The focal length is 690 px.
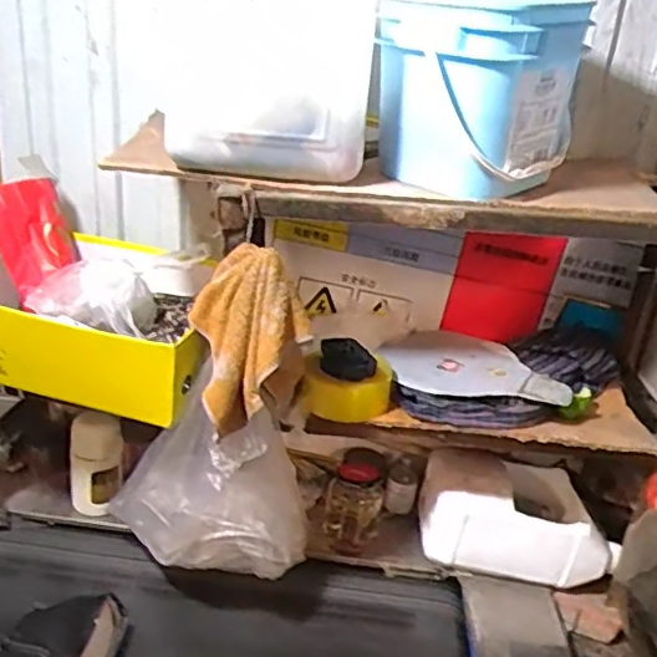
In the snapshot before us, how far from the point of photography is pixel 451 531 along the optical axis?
102.4cm

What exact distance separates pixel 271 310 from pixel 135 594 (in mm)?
502

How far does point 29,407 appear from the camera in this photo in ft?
3.53

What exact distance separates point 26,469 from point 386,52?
84.4 cm

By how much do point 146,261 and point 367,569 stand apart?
55.9cm

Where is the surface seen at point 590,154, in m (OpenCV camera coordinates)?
(0.378, -0.251, 1.003)

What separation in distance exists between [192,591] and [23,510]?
0.954 ft

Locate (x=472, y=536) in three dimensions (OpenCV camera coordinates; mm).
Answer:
(211, 306, 1019)

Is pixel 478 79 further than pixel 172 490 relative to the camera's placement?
No

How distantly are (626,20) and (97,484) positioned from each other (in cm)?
102.9

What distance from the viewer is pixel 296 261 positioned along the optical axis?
1.08 metres

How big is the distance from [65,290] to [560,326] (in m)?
0.72

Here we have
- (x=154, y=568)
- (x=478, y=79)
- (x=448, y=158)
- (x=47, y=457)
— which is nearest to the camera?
(x=478, y=79)

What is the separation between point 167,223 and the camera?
3.718 feet

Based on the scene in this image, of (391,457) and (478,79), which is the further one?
(391,457)

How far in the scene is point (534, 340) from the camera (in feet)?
3.45

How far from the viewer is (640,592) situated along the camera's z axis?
3.128ft

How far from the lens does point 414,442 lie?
116.9 centimetres

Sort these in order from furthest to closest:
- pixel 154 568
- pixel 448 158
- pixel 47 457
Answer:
pixel 47 457 → pixel 154 568 → pixel 448 158

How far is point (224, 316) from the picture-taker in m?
0.80

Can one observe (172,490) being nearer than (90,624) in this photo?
No

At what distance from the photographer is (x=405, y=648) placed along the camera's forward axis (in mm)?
927

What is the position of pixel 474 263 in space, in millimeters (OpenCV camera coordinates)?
(230, -103, 1092)
